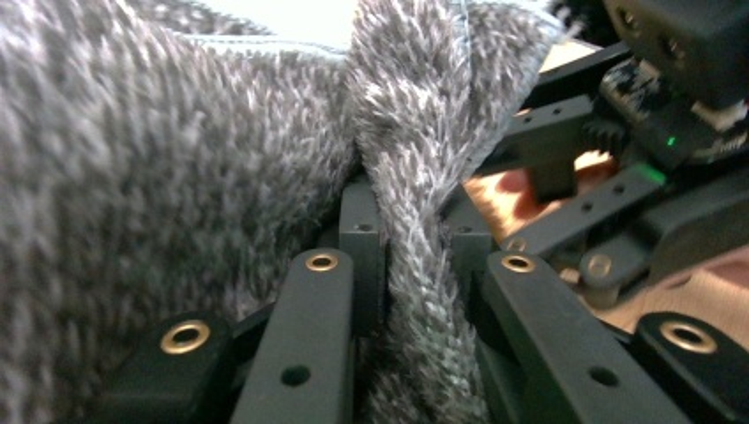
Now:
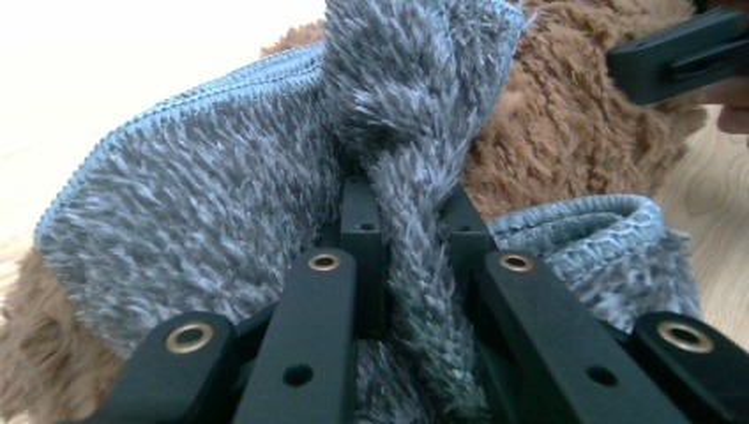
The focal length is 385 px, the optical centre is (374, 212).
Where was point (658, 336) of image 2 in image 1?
on the gripper
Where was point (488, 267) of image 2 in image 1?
on the gripper
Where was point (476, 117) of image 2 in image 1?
moved
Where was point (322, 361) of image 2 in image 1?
on the gripper
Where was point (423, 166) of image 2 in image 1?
moved
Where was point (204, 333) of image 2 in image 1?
on the gripper
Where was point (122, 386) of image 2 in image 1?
on the gripper
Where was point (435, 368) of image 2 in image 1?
moved
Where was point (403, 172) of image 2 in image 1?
moved
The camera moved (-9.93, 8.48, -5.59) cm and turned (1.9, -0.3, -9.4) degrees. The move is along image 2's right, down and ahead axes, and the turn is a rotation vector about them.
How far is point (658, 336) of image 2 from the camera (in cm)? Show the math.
Match in image 1: it moves with the camera, so can't triangulate
Depth ~ 6.0 cm
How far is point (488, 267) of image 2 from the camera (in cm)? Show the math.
Match in image 1: it moves with the camera, so can't triangulate
Depth ~ 7.5 cm
